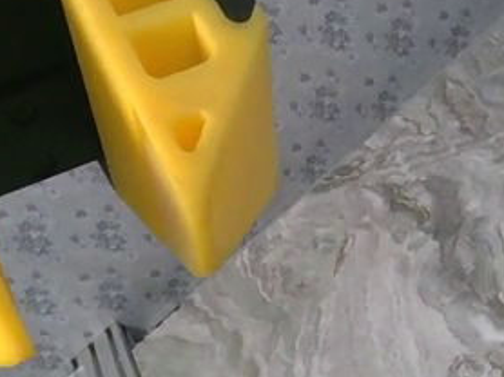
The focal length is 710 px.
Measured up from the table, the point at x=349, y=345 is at 0.0 cm.
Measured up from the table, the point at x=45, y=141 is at 44.3 cm.
